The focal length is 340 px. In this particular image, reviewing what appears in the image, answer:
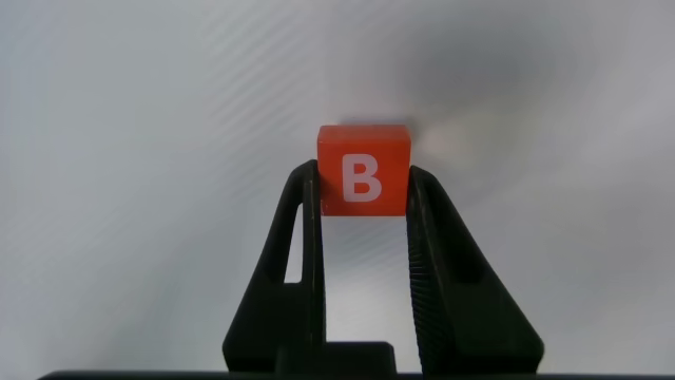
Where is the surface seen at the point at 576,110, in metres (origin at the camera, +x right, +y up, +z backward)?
(0.096, 0.031, -0.132)

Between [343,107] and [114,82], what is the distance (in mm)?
95

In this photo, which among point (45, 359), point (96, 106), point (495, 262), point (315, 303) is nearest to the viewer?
point (315, 303)

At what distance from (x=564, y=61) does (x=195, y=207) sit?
167 mm

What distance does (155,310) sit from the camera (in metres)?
0.198

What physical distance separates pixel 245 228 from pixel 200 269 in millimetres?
39

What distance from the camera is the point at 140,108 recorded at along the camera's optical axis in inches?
5.66

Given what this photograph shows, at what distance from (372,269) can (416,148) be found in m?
0.068

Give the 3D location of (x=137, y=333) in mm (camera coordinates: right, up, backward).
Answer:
(-119, -89, -208)

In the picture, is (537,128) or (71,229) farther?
(71,229)

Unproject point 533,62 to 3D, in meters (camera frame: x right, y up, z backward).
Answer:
(0.075, 0.047, -0.126)

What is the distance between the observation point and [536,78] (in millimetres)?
128

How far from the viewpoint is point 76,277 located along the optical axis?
0.190m

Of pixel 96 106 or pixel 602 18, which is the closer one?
pixel 602 18

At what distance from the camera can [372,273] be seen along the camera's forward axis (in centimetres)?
17.6

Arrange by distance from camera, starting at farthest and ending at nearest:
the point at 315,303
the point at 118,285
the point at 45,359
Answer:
the point at 45,359 → the point at 118,285 → the point at 315,303

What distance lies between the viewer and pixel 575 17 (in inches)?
4.65

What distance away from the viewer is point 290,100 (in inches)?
5.44

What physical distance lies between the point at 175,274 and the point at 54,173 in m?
0.076

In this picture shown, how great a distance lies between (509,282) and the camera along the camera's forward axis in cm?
17.3

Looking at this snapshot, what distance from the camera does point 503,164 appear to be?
0.474 ft

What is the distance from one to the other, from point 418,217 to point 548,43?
8.4cm

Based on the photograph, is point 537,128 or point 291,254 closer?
point 537,128
